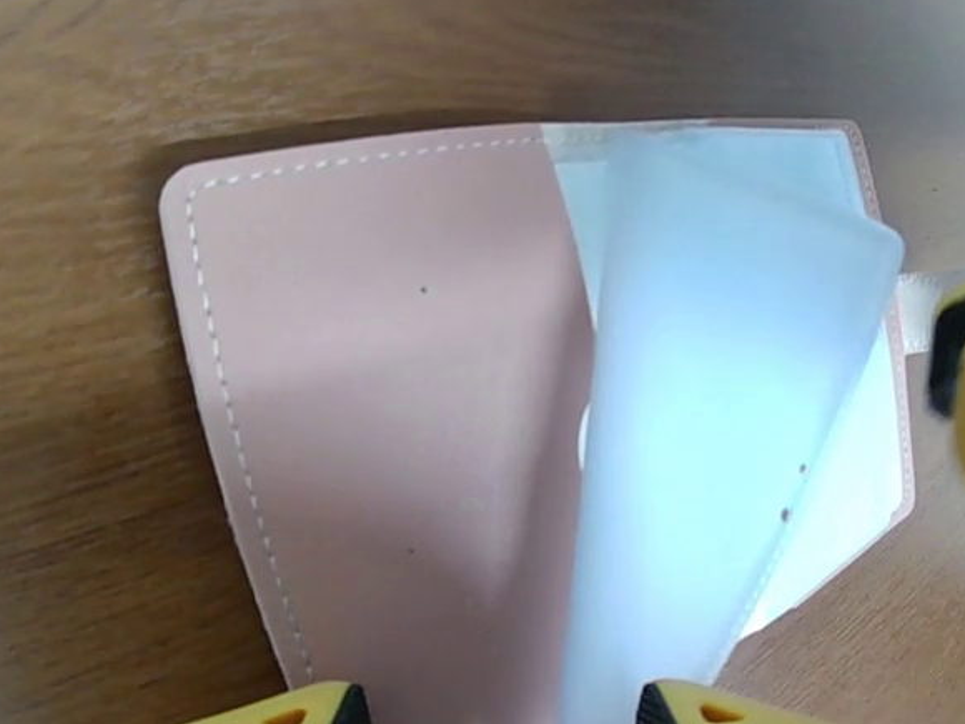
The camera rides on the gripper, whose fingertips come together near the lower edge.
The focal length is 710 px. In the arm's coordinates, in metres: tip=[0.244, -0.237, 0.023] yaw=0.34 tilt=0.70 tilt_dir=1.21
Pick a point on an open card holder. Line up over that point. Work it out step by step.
Open card holder: pixel (378, 381)
Where the gripper would land: (479, 661)
Error right in the picture: about -0.017 m
Error up in the picture: about 0.044 m
Picture right, in the arm's axes = (cos(yaw), sin(yaw)) = (cos(0.34), sin(0.34)) = (0.943, 0.333)
Picture up, in the arm's axes = (-sin(yaw), cos(yaw)) = (-0.333, 0.943)
Move = error right * picture right + error up * picture up = -0.017 * (0.943, 0.333) + 0.044 * (-0.333, 0.943) = (-0.031, 0.036) m
New position = tip + move = (0.244, -0.237) + (-0.031, 0.036) = (0.213, -0.201) m
Length of the move = sqrt((-0.031)^2 + 0.036^2) = 0.048 m
Already lined up (within 0.02 m)? 0.048 >= 0.02, so no
